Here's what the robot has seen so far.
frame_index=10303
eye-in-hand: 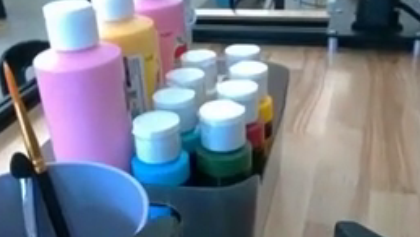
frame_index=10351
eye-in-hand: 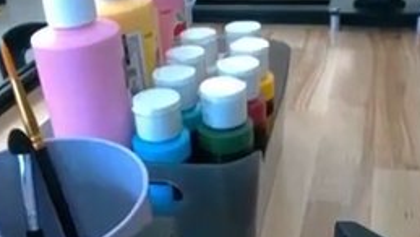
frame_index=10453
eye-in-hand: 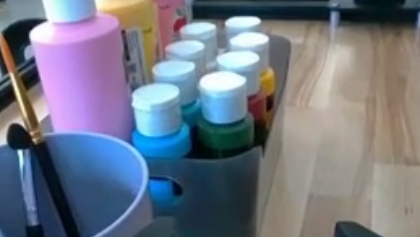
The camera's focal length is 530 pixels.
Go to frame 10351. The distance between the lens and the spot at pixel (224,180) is 28.0 centimetres.
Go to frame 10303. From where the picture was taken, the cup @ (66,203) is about 20.8 centimetres away.
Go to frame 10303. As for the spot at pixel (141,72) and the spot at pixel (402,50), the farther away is the spot at pixel (402,50).
